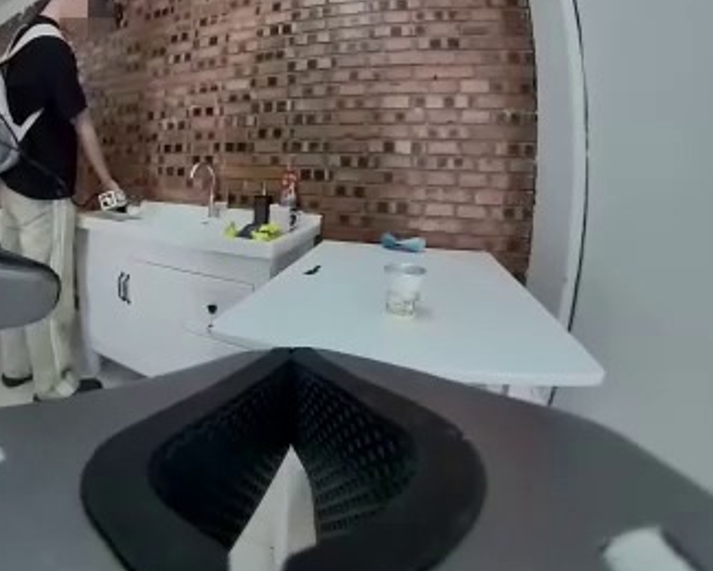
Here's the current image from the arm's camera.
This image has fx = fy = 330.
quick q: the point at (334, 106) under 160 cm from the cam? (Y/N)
Y
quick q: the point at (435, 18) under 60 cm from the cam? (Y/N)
N
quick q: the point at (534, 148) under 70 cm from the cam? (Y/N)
N
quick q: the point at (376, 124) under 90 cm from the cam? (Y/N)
N
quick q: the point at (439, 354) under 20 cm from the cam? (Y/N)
N
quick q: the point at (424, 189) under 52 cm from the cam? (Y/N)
N
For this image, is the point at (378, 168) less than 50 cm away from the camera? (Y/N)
N
